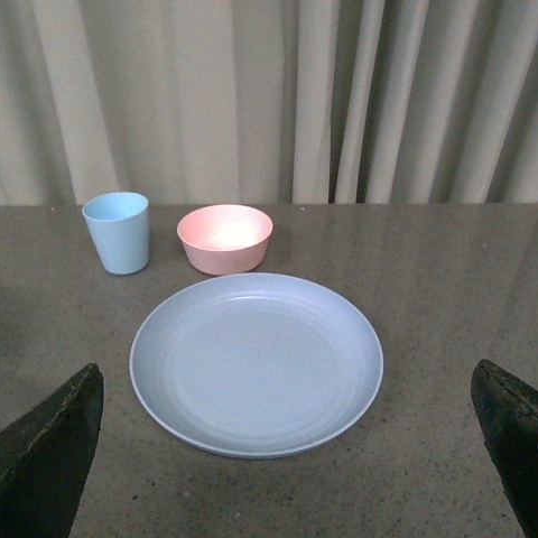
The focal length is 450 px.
Question: The plate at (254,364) closer than 50cm to the fingertips?
(a) No
(b) Yes
Answer: (b)

